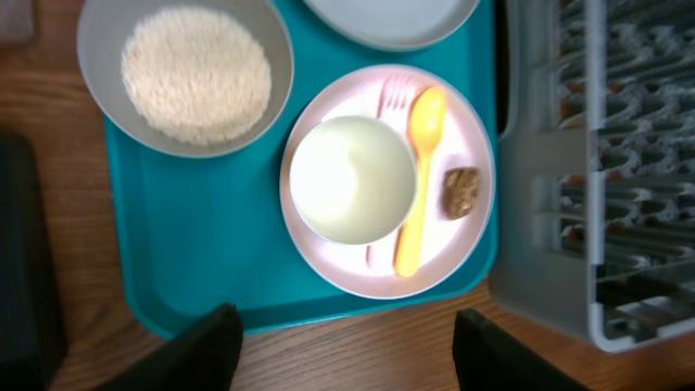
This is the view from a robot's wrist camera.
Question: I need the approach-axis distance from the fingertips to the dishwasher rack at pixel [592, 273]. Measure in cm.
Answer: Something like 12.9cm.

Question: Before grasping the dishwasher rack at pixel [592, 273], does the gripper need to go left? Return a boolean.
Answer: False

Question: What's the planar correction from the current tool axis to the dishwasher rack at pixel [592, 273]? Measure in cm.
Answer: It's 17.4cm to the right and 8.6cm down.

